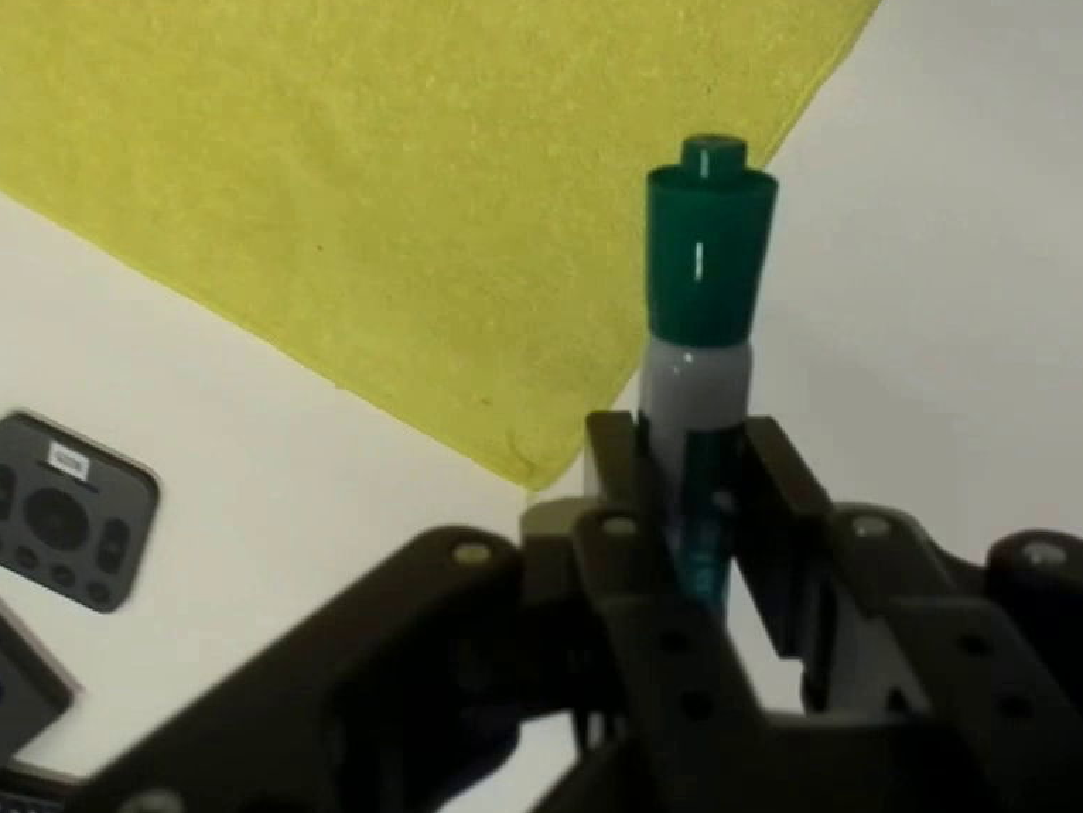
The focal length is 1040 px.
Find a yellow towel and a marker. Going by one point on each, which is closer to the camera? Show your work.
Yellow towel: at (327, 53), depth ≈ 39.1 cm
Marker: at (710, 201), depth ≈ 14.2 cm
Depths: 14.2 < 39.1
Closer to the camera: marker
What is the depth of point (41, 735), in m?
0.52
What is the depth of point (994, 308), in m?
0.38
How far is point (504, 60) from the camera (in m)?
0.38
